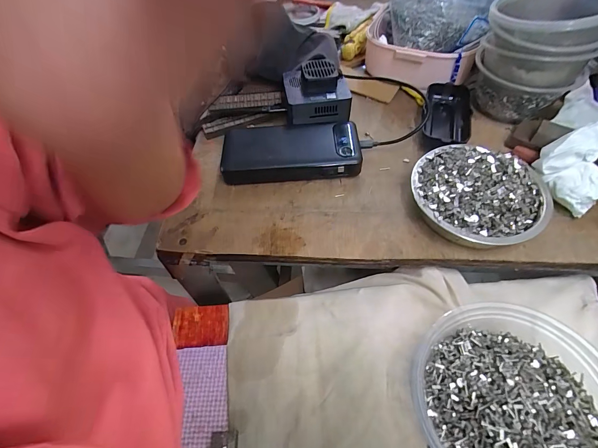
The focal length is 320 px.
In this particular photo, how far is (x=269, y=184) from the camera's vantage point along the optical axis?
35.5 centimetres

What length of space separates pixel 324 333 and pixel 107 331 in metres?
0.170

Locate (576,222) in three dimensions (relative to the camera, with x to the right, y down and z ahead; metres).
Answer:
(0.268, -0.001, 0.305)

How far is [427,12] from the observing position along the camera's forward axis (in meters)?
0.390

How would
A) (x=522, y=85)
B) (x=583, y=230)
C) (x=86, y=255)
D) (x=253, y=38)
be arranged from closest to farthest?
(x=86, y=255) < (x=583, y=230) < (x=522, y=85) < (x=253, y=38)

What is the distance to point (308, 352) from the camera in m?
0.273

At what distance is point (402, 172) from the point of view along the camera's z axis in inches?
13.91

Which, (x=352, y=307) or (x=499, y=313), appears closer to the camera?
(x=499, y=313)

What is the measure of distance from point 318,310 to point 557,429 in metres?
0.185

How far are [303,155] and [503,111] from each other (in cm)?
24.8

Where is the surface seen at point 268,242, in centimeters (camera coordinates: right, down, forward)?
(-3.0, 1.8, 31.2)

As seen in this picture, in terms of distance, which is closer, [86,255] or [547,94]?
[86,255]

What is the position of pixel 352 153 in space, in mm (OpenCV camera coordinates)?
(57, -76, 341)

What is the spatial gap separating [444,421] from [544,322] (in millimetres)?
105

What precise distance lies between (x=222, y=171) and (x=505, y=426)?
1.051 feet

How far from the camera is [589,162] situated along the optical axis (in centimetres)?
31.1

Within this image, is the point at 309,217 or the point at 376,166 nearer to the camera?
the point at 309,217

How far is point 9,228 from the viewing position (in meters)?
0.156

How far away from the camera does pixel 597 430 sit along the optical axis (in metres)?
0.207

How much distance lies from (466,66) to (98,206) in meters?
0.431

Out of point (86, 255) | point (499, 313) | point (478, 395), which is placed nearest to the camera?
point (86, 255)

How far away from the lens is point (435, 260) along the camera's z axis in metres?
0.294

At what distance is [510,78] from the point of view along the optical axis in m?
0.345
